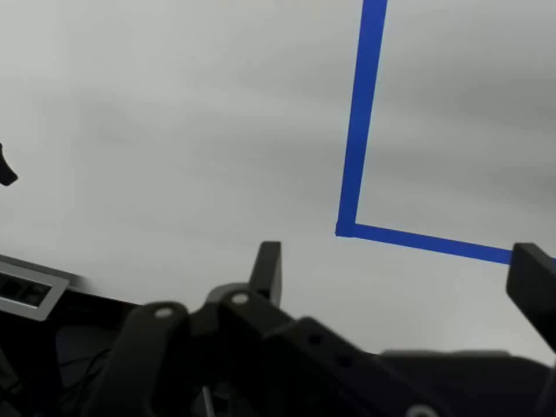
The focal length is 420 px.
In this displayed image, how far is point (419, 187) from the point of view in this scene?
19.64 inches

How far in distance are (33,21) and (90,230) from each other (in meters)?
0.322

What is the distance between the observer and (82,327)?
87.1 cm

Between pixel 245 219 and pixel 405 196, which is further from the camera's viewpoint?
pixel 245 219

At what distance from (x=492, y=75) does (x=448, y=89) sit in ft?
0.139

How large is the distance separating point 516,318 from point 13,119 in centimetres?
75.5

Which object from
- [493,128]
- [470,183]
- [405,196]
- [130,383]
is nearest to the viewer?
[130,383]

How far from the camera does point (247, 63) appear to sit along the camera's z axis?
0.476m

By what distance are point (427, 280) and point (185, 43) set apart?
16.97 inches

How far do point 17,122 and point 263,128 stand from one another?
36.4 cm

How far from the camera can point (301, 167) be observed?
53.1 cm

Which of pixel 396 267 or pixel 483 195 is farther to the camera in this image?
pixel 396 267

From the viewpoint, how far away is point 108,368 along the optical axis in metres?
0.093

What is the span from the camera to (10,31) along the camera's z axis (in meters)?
0.543

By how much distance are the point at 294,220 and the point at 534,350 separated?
1.317 feet

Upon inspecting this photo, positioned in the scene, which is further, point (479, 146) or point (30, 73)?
point (30, 73)

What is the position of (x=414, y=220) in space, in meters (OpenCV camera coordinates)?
(0.174, 0.015, 0.527)

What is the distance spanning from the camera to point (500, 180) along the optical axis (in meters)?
0.465

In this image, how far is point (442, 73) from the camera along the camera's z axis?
1.375 feet

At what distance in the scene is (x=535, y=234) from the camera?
489 millimetres

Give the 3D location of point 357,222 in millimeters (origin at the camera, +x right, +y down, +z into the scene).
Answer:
(105, 18, 555)

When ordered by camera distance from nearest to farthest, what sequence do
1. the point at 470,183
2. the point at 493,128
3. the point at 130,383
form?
1. the point at 130,383
2. the point at 493,128
3. the point at 470,183

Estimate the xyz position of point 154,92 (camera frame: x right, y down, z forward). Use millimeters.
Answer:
(-149, -141, 533)
